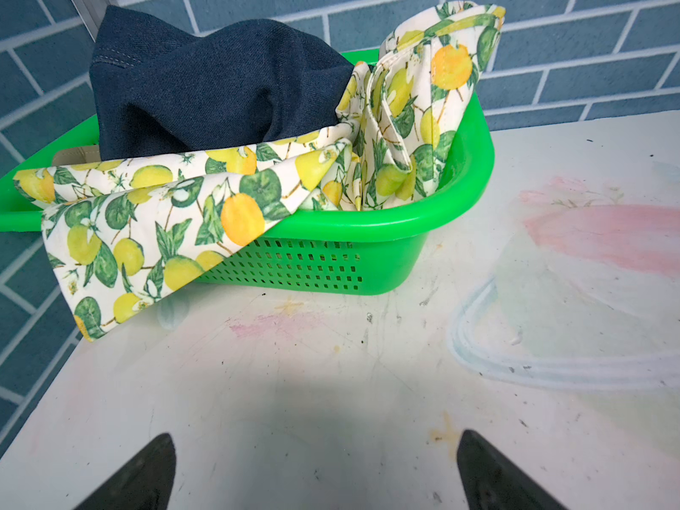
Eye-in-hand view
Query: Would you say pixel (384, 467) sits under 34 cm away from the camera? True or false?
Result: true
Query: For this image, determine the depth of pixel (652, 95). In cm, please. No need to be exact. Leave out the unit.
Result: 37
Query: What depth would a depth sensor at the camera report for pixel (299, 455) (cm)? No need to be exact. Leave out the unit.
Result: 16
Query: Figure out the depth difference between pixel (645, 72) and the closer pixel (90, 222)
In cm, please. No need to be exact. Leave out the unit.
Result: 20
Query: Find the real distance, not the image one, between pixel (313, 375) and pixel (299, 455). In cm, please. No need to be exact. Leave out the unit.
Result: 4
Query: Find the real distance, not the image one, between pixel (384, 467) and pixel (652, 95). In cm, please. No need to be exact. Leave out the unit.
Result: 48
Query: Estimate the true distance between pixel (332, 184) and pixel (645, 72). In cm, please. No need to be exact. Leave out the unit.
Result: 41
Query: How far does the camera sit from pixel (332, 184) (cm)? No need to be exact. Leave out the unit.
Result: 17
